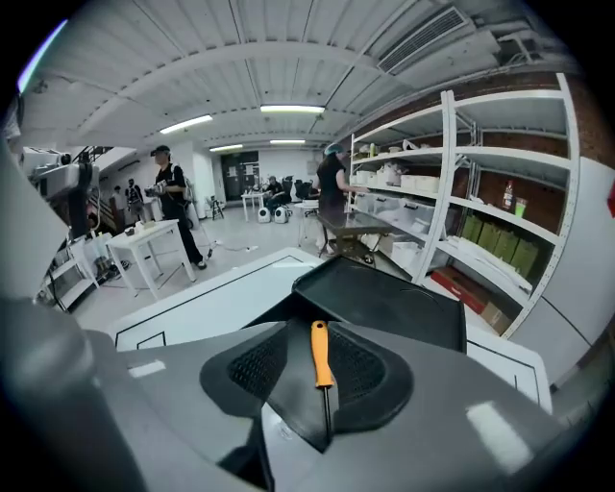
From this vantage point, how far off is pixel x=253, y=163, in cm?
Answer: 550.7 centimeters
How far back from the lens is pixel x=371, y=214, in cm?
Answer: 206.8 centimeters
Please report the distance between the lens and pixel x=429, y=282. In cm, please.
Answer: 126.4 centimeters
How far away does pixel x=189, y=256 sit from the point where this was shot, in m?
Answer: 1.661 meters
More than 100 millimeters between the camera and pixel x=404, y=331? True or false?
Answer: true
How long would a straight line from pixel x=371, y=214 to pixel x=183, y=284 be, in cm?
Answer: 276.6 centimeters
